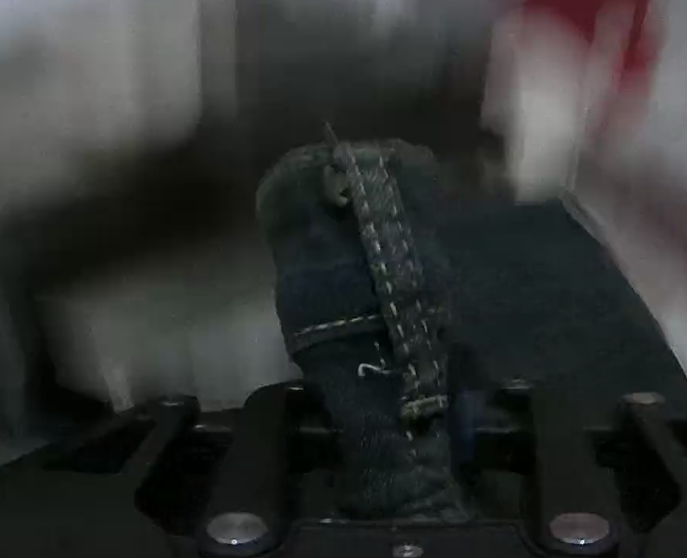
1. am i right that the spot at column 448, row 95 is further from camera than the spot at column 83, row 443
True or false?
True.
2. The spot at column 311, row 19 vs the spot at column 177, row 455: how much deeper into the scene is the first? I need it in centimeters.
15.6cm.
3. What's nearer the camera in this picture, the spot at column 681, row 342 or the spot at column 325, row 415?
The spot at column 325, row 415.
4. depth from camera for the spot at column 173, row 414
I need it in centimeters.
8.9cm.
